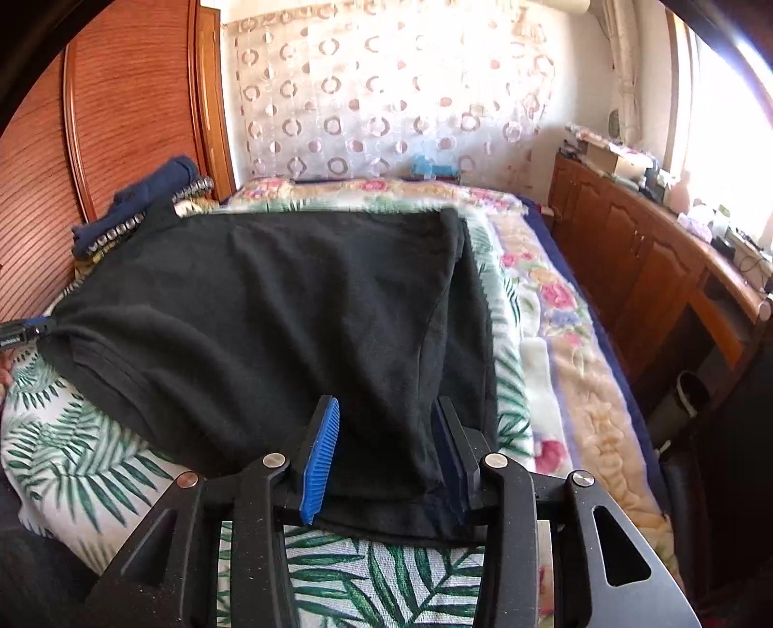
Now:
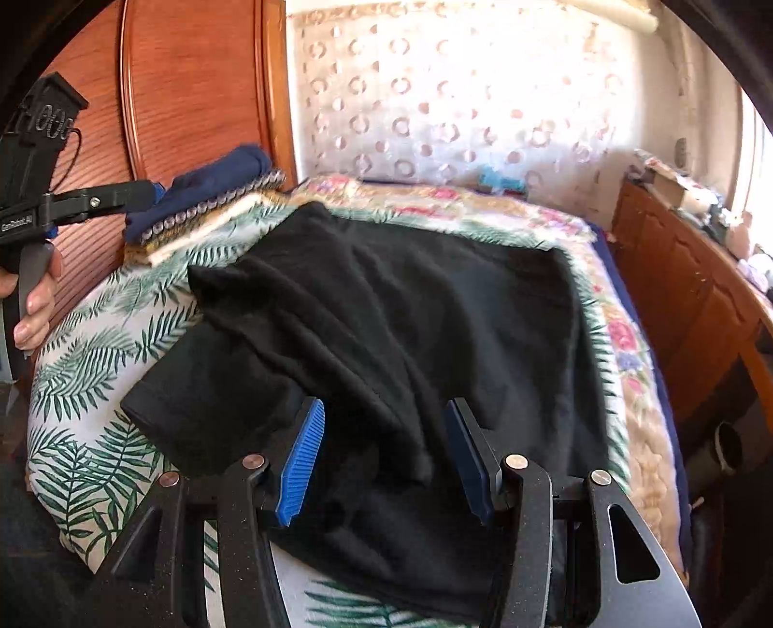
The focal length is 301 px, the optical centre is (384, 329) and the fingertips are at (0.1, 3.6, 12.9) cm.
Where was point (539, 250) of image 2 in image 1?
[434, 212]
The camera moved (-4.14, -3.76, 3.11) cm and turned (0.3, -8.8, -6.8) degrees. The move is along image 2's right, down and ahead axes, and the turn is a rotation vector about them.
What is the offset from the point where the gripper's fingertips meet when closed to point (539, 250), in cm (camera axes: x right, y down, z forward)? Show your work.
In image 1: (434, 212)
Lens distortion: too large to triangulate
Depth ~ 27.2 cm
Right of the camera ~ 16.0 cm
Down from the camera ~ -8.1 cm
From the fingertips = (right, down, depth) - fingertips = (16.0, -8.1, 27.2) - (0.1, 3.6, 12.9) = (15.9, -11.7, 14.3) cm
Would the fingertips close on that exact spot? no
